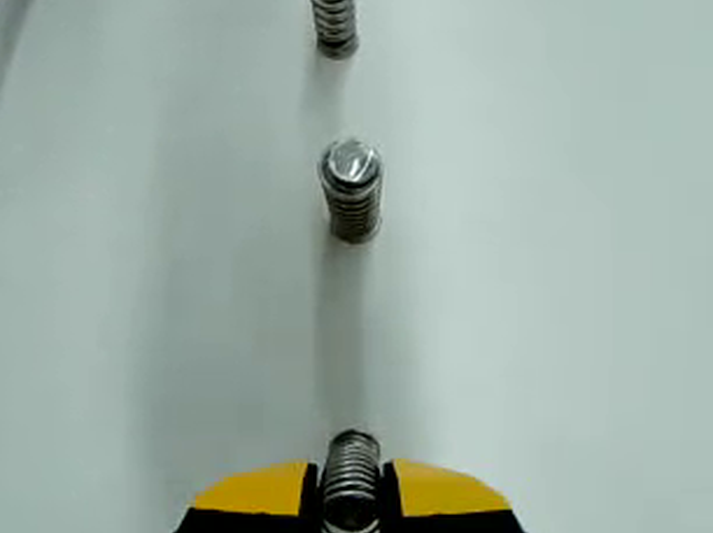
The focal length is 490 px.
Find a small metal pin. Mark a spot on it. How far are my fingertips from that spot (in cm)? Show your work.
Where the fingertips would meet: pixel (367, 459), depth ≈ 12.5 cm
Small metal pin: pixel (353, 171), depth ≈ 11.5 cm
Ahead = object depth - fingertip depth = 11.5 - 12.5 = -1.0 cm
Right of the fingertips ≈ -0.4 cm
Down from the fingertips ≈ -7.7 cm
Straight-line distance = sqrt(ahead^2 + right^2 + down^2) = sqrt((-1.0)^2 + (-0.4)^2 + (-7.7)^2) = 7.8 cm
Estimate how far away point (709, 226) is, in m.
0.17
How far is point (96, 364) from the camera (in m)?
0.16
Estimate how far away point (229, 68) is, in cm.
18.7
